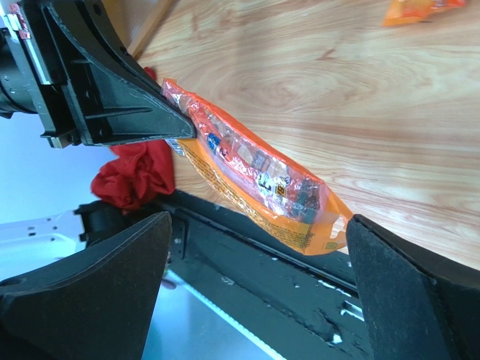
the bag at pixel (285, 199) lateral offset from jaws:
Right: 17 millimetres
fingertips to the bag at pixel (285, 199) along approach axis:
31 millimetres
